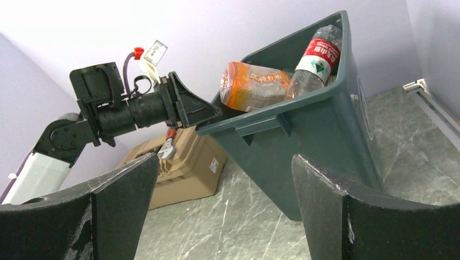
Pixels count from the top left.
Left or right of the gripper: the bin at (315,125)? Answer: right
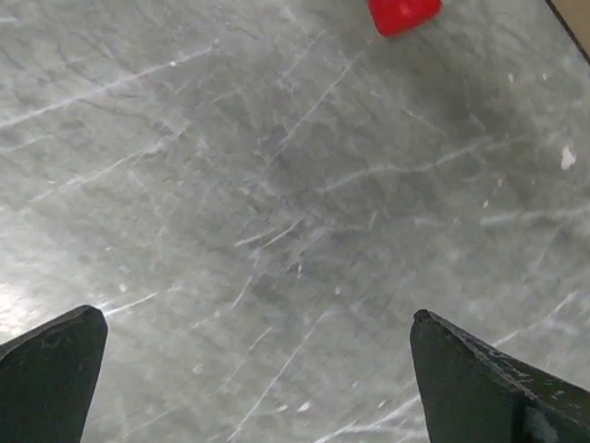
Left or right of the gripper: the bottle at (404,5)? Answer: right
